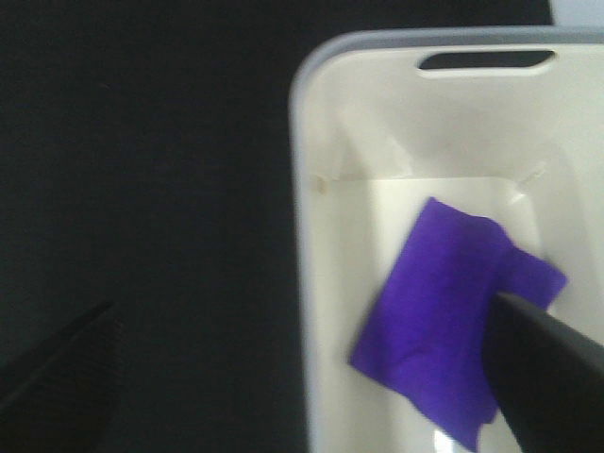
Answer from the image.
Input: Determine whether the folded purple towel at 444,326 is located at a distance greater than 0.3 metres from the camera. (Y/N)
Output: Y.
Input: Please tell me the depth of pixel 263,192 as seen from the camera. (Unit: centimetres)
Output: ~45.3 centimetres.
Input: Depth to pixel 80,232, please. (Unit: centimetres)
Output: ~43.9 centimetres.
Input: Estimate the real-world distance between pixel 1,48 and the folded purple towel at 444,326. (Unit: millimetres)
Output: ~508 millimetres.
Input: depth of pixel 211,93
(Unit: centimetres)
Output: ~47.5 centimetres.
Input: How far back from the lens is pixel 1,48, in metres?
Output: ~0.479 metres.
